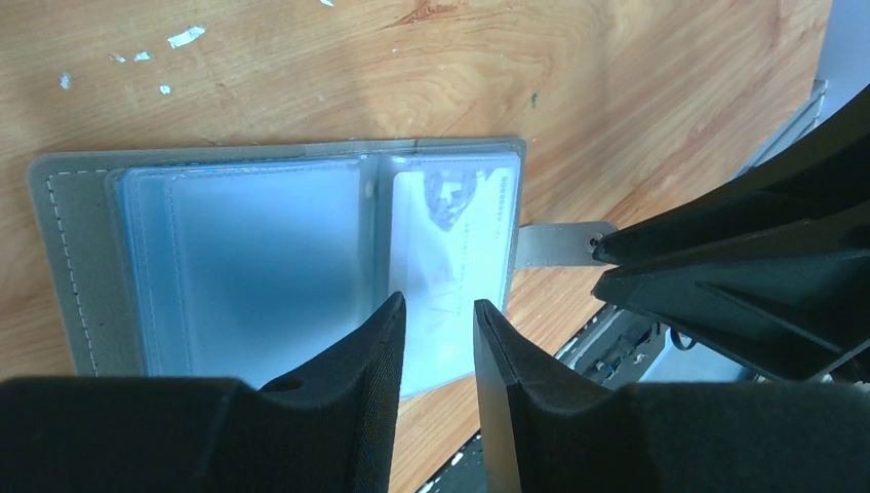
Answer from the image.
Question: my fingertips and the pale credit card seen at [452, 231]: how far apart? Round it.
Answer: 3 centimeters in a straight line.

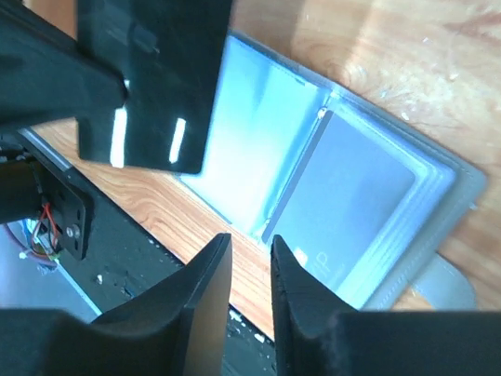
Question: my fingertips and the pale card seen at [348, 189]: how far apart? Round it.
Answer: 6 centimeters in a straight line.

